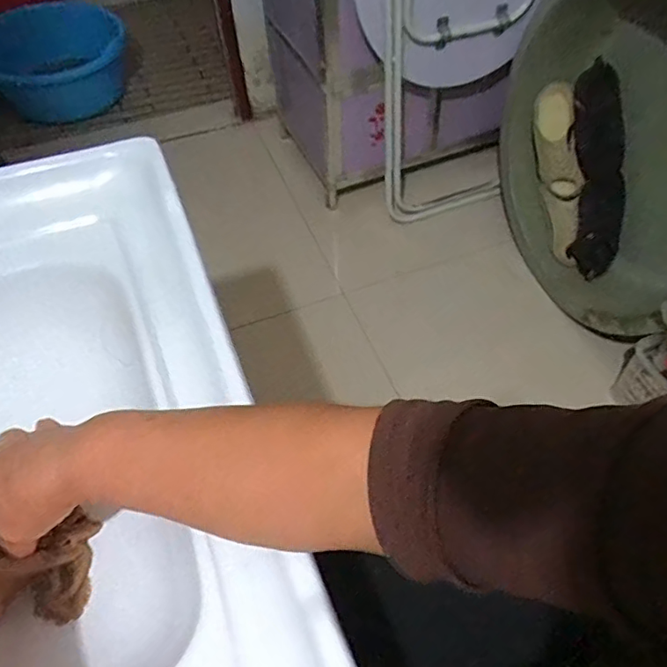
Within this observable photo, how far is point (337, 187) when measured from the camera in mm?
1576

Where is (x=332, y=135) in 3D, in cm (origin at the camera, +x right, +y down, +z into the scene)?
(-0.1, -50.4, 148.3)

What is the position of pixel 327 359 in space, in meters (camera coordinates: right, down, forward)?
(-0.013, 0.066, 1.420)

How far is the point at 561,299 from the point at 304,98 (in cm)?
83.8

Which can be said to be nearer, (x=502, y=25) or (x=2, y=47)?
(x=502, y=25)

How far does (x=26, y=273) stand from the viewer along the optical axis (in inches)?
23.20

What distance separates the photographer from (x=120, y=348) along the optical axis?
0.608 meters

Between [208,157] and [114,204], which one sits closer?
[114,204]

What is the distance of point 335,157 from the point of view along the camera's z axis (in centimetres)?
152.0

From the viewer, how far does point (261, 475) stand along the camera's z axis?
0.348m

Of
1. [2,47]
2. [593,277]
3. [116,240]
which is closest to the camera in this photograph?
[116,240]

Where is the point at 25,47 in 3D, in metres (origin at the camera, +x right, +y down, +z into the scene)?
(-1.020, -0.945, 2.008)

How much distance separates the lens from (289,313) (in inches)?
58.03

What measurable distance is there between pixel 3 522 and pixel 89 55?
202.1 cm

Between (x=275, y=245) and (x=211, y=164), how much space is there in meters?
0.671

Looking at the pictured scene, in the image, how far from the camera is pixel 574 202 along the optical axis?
139.7 cm

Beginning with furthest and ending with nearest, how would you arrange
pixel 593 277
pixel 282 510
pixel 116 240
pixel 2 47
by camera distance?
pixel 2 47 → pixel 593 277 → pixel 116 240 → pixel 282 510

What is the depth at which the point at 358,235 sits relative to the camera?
1.648 metres

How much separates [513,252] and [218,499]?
131.2cm

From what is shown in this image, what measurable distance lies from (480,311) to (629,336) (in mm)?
456

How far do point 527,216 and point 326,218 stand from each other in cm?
56.2

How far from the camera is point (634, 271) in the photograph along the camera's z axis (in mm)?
1271
